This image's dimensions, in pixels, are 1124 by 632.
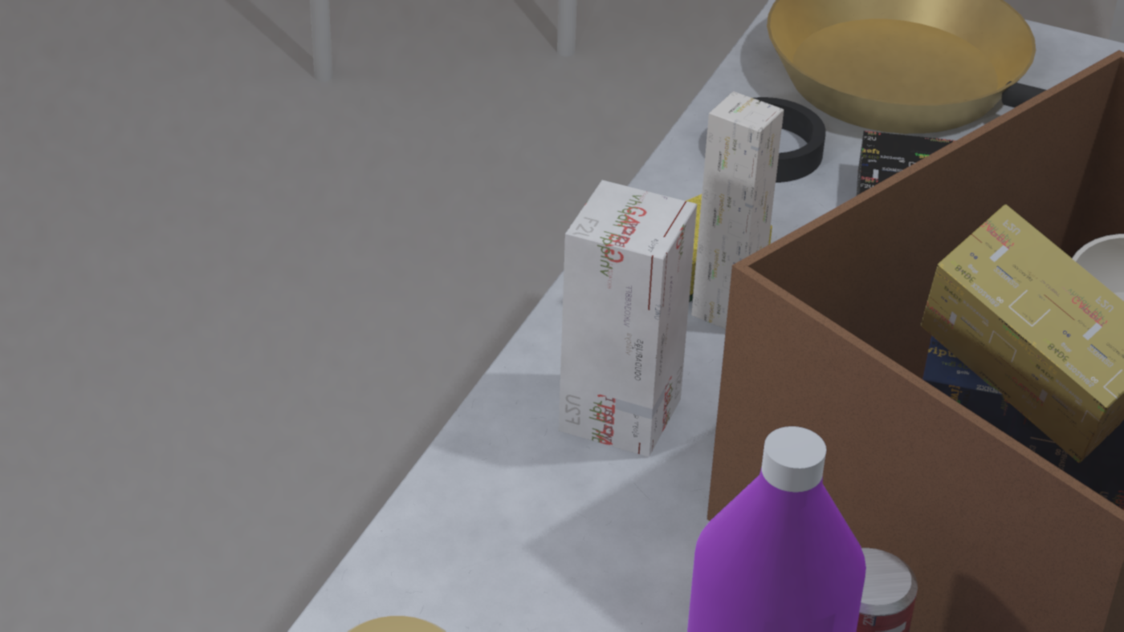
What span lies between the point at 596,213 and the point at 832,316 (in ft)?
0.566

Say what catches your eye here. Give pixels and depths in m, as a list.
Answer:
- pan [904, 59]: 1.862 m

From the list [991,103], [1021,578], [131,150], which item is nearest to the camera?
[1021,578]

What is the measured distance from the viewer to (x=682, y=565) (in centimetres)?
136.0

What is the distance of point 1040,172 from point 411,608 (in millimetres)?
550

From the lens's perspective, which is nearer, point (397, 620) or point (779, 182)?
point (397, 620)

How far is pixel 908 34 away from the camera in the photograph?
189.7cm

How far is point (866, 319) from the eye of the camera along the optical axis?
1.395m

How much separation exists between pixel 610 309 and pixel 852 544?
1.255 ft

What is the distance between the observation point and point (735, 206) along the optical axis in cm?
148.3

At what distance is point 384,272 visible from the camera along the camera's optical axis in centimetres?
271.9

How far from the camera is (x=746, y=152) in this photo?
4.759 ft

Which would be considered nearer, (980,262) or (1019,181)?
(980,262)

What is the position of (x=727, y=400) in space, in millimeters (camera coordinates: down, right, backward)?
(55, 108, -1319)

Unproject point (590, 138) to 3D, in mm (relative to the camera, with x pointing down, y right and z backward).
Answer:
(-261, 42, -2982)

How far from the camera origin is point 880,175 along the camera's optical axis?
1651 millimetres

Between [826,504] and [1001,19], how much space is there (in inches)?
38.16

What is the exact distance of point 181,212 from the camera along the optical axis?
2811 millimetres
